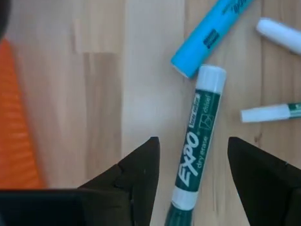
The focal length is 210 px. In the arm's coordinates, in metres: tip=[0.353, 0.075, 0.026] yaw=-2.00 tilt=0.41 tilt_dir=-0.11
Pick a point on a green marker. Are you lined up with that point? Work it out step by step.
Green marker: at (191, 154)
Going straight down, the gripper lands at: (197, 143)
Offset right in the picture ≈ -0.004 m
Offset up in the picture ≈ -0.006 m
Picture right, in the arm's axes = (cos(yaw), sin(yaw)) = (cos(-2.00), sin(-2.00)) = (-0.416, -0.909)
Picture up, in the arm's axes = (-sin(yaw), cos(yaw)) = (0.909, -0.416)
Move = offset right · picture right + offset up · picture up = -0.004 · (-0.416, -0.909) + (-0.006) · (0.909, -0.416) = (-0.004, 0.006) m
Goal = tip + move = (0.353, 0.075) + (-0.004, 0.006) = (0.349, 0.081) m
Length of the move = √((-0.004)² + 0.006²) = 0.007 m
Lined up (within 0.02 m)? 0.007 < 0.02, so yes
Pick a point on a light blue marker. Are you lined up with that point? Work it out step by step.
Light blue marker: at (211, 32)
Going straight down, the gripper lands at: (197, 143)
Offset right in the picture ≈ 0.010 m
Offset up in the picture ≈ 0.070 m
Picture right, in the arm's axes = (cos(yaw), sin(yaw)) = (cos(-2.00), sin(-2.00)) = (-0.416, -0.909)
Picture up, in the arm's axes = (-sin(yaw), cos(yaw)) = (0.909, -0.416)
Move = offset right · picture right + offset up · picture up = 0.010 · (-0.416, -0.909) + 0.070 · (0.909, -0.416) = (0.059, -0.038) m
Goal = tip + move = (0.353, 0.075) + (0.059, -0.038) = (0.412, 0.037) m
Length of the move = √(0.059² + (-0.038)²) = 0.070 m
Lined up (within 0.02 m)? 0.070 ≥ 0.02, so no
